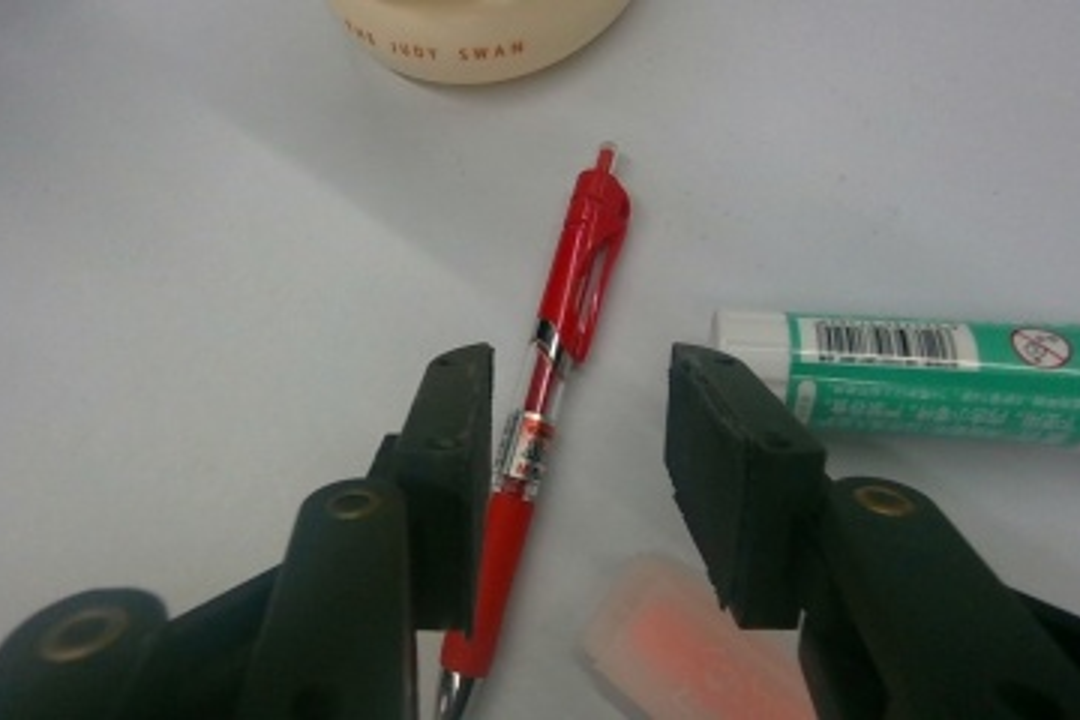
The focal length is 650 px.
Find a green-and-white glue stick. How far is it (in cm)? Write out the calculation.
Pixel: (1042, 382)
Endpoints: (933, 433), (939, 322)
Span in pixels = √((939 − 933)² + (433 − 322)²) = 111 px
Physical span ≈ 2.2 cm
Depth = focal length × physical span ÷ span in pixels = 650 × 2.2 ÷ 111 = 12.9 cm
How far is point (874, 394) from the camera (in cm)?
12.6
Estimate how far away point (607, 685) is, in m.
0.14
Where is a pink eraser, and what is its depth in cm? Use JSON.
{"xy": [700, 667], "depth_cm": 12.6}
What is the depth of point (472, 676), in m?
0.14
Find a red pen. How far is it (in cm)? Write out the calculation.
Pixel: (592, 232)
Endpoints: (505, 426), (551, 439)
Span in pixels = √((551 − 505)² + (439 − 426)²) = 48 px
Physical span ≈ 1.1 cm
Depth = focal length × physical span ÷ span in pixels = 650 × 1.1 ÷ 48 = 14.9 cm
